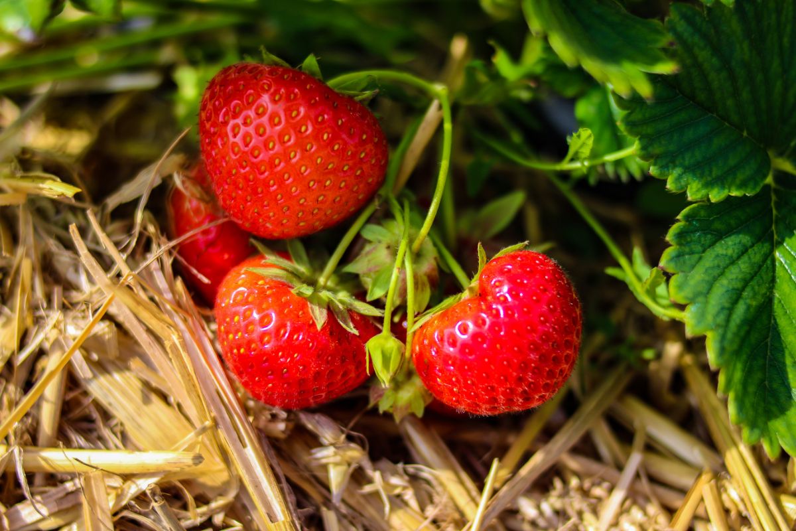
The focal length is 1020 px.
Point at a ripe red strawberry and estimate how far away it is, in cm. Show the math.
Pixel: (288, 151)
Endpoints: (202, 98), (369, 198)
Size in pixels = √((369 - 202)² + (198 - 98)²) = 195 px
Actual size ≈ 3.6 cm
Distance = focal length · actual size / size in pixels = 1020 · 3.6 / 195 = 18.8 cm
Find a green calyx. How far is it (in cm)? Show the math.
Pixel: (310, 289)
Endpoints: (253, 243), (381, 316)
Size in pixels = √((381 - 253)² + (316 - 243)²) = 147 px
Actual size ≈ 2.8 cm
Distance = focal length · actual size / size in pixels = 1020 · 2.8 / 147 = 19.4 cm
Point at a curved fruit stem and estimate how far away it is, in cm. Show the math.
Pixel: (442, 168)
Endpoints: (416, 252), (446, 87)
Size in pixels = √((446 - 416)² + (252 - 87)²) = 168 px
Actual size ≈ 3.2 cm
Distance = focal length · actual size / size in pixels = 1020 · 3.2 / 168 = 19.4 cm
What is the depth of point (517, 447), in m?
0.214
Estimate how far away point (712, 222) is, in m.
0.195
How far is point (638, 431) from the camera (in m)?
0.222
